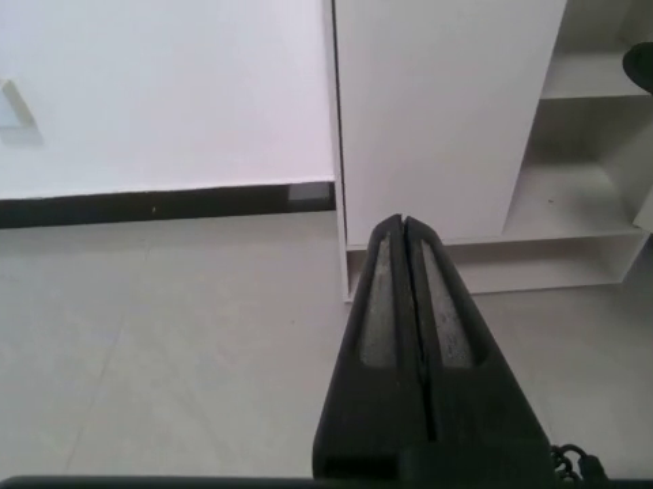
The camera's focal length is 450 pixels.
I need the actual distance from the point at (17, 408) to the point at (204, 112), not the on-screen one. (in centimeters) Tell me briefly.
I get 39.0 cm.
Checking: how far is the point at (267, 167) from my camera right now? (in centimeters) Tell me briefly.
Estimated at 62.6 cm.
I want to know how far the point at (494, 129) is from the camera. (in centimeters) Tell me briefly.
Approximately 38.7 cm.
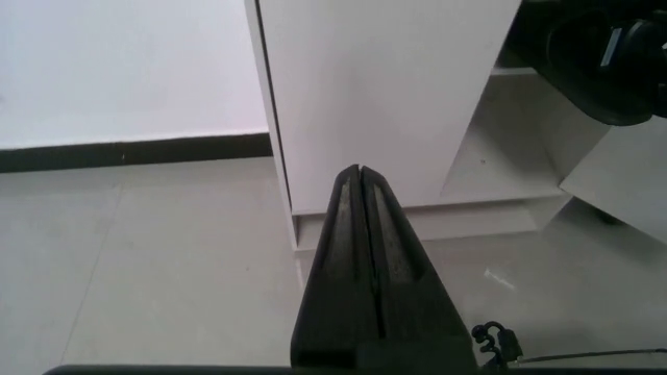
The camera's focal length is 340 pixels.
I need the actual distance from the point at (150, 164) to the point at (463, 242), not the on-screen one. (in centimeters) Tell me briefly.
I get 49.4 cm.
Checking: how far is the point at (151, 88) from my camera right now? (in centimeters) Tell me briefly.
Estimated at 44.8 cm.
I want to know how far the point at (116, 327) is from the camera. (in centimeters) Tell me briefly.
Approximately 40.9 cm.
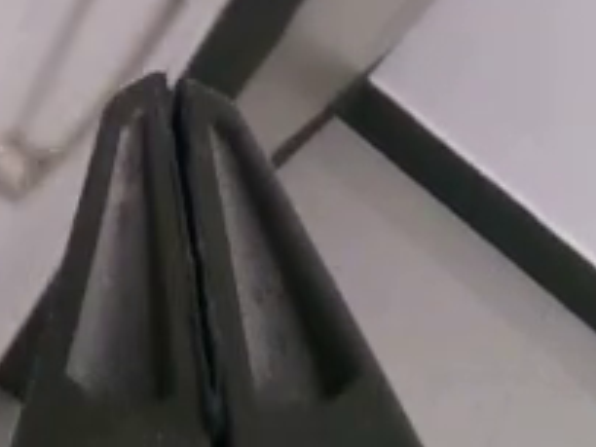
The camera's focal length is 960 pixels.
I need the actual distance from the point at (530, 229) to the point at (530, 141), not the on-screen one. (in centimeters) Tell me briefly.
I get 12.9 cm.
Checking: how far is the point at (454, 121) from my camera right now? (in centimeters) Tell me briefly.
Estimated at 136.9 cm.
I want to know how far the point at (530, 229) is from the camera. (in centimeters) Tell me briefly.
Approximately 139.4 cm.
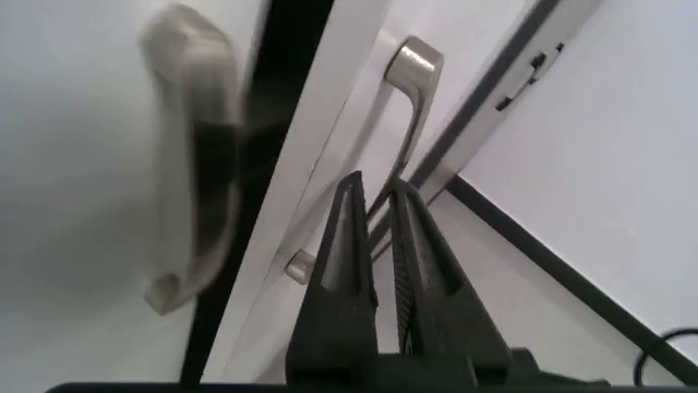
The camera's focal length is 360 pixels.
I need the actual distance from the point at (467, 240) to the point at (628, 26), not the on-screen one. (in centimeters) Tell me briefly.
I get 67.1 cm.
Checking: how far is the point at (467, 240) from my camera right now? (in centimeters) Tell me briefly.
Estimated at 108.7 cm.
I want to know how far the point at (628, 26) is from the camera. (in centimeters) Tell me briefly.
Approximately 84.2 cm.
